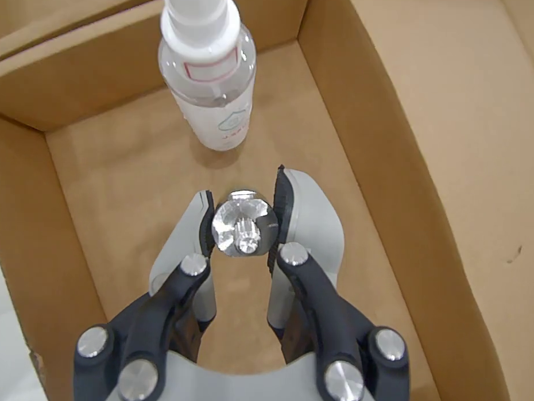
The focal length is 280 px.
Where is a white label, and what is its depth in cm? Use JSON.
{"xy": [213, 71], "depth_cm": 9.7}
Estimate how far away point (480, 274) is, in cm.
14.0
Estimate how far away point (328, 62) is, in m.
0.185
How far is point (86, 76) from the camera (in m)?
0.164
